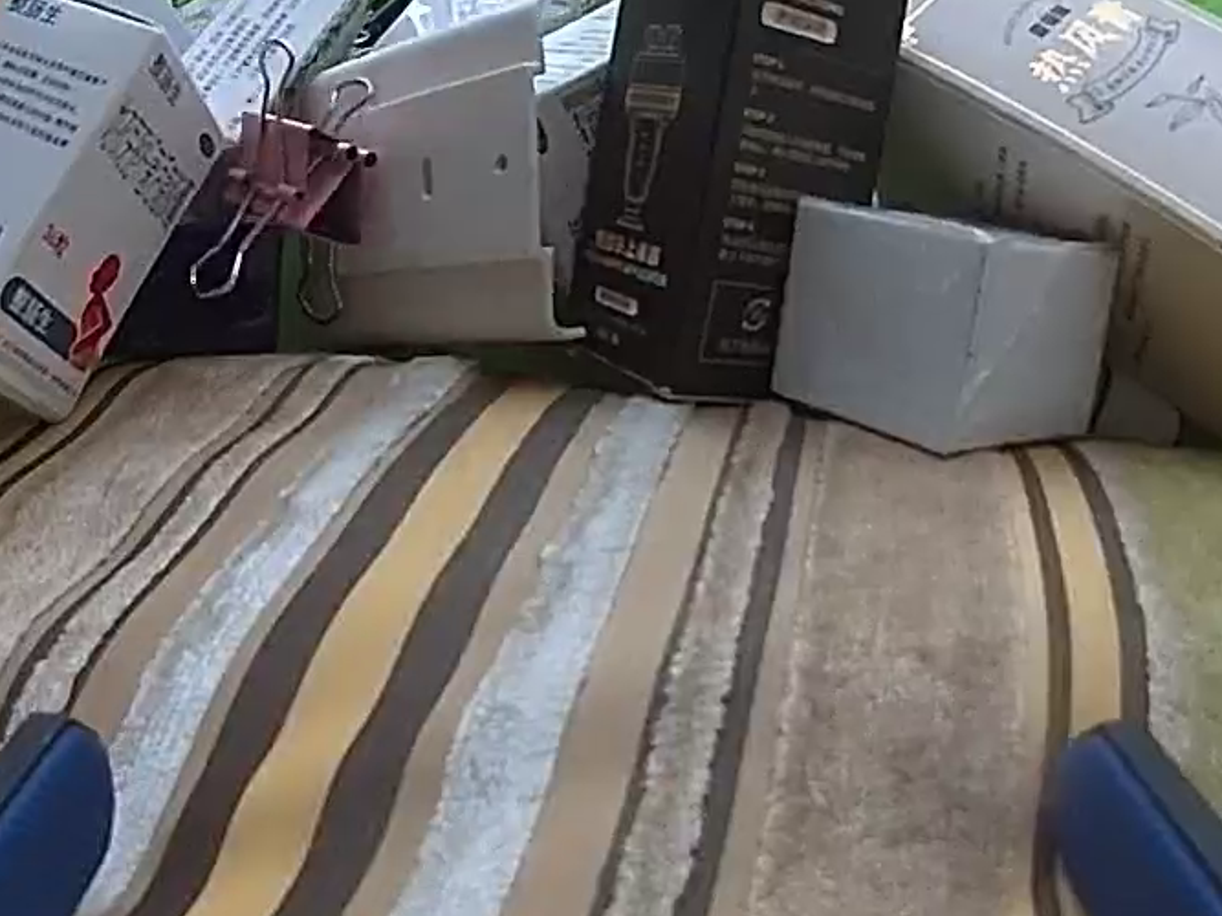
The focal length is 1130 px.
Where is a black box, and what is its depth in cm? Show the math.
Position in the image: (742, 151)
Edge pixels: (596, 123), (877, 179)
Span in pixels = √((877 − 596)² + (179 − 123)²) = 287 px
Actual span ≈ 5.1 cm
Distance from the camera = focal length × actual span ÷ span in pixels = 1130 × 5.1 ÷ 287 = 20.1 cm
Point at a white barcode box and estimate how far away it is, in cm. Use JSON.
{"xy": [28, 178], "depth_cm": 17.4}
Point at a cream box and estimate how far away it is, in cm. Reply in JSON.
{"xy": [1155, 151], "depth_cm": 17.2}
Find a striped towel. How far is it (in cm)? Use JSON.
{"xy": [568, 720], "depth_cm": 11.7}
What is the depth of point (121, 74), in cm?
17.9
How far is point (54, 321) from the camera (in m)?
0.183
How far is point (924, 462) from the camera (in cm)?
16.4
